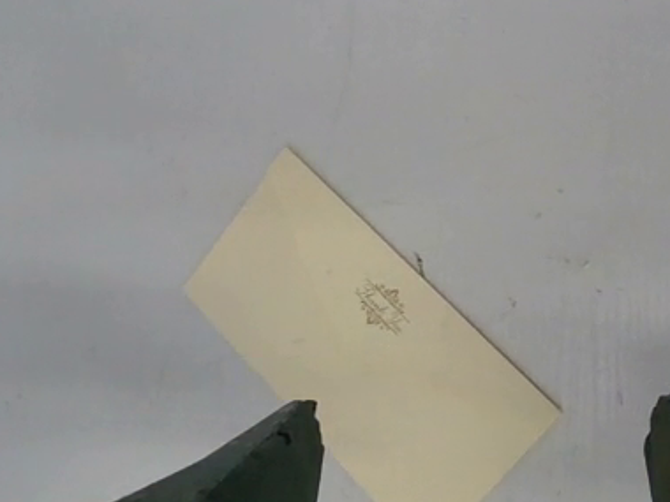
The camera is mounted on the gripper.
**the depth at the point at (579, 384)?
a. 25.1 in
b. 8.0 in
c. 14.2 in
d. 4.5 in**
c

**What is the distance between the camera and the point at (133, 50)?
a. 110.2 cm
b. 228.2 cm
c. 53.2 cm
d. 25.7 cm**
c

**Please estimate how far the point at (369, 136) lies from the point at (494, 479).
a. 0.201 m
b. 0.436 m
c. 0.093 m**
a

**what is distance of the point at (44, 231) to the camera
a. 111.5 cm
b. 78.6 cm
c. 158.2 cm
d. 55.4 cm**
d

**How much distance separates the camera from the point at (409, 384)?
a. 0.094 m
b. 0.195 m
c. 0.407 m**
c

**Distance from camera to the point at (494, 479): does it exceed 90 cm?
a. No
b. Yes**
a

